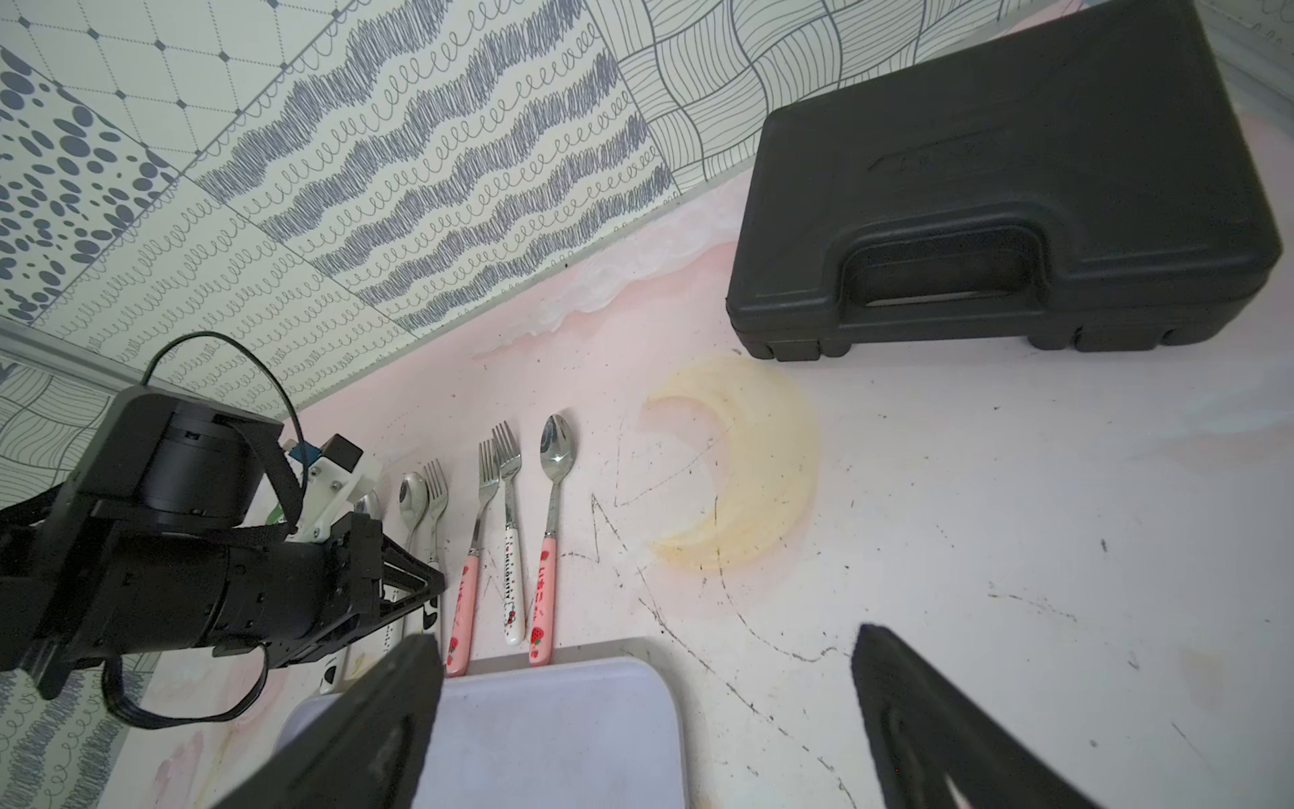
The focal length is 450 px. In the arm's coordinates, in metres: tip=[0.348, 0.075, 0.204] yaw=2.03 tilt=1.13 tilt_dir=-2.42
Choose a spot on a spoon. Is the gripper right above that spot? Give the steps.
Spoon: at (559, 439)
Going straight down, the gripper lands at: (816, 703)
Gap right in the image ≈ -0.171 m
Gap up in the image ≈ 0.177 m
Image right, in the arm's axes = (cos(yaw), sin(yaw)) = (cos(2.03), sin(2.03)) = (-0.443, 0.896)
Image up, in the arm's axes = (-sin(yaw), cos(yaw)) = (-0.896, -0.443)
Move = gap right · image right + gap up · image up = -0.171 · (-0.443, 0.896) + 0.177 · (-0.896, -0.443) = (-0.083, -0.232) m
Target = tip + move = (0.348, 0.075) + (-0.083, -0.232) = (0.265, -0.157) m
Length of the move = √((-0.083)² + (-0.232)²) = 0.246 m
Lined up (within 0.02 m)? 0.246 ≥ 0.02, so no
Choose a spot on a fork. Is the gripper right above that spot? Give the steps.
Fork: at (465, 611)
Going straight down, the gripper lands at: (816, 703)
Gap right in the image ≈ -0.258 m
Gap up in the image ≈ 0.060 m
Image right, in the arm's axes = (cos(yaw), sin(yaw)) = (cos(2.03), sin(2.03)) = (-0.443, 0.896)
Image up, in the arm's axes = (-sin(yaw), cos(yaw)) = (-0.896, -0.443)
Move = gap right · image right + gap up · image up = -0.258 · (-0.443, 0.896) + 0.060 · (-0.896, -0.443) = (0.061, -0.258) m
Target = tip + move = (0.348, 0.075) + (0.061, -0.258) = (0.409, -0.183) m
Length of the move = √(0.061² + (-0.258)²) = 0.265 m
Lined up (within 0.02 m)? 0.265 ≥ 0.02, so no
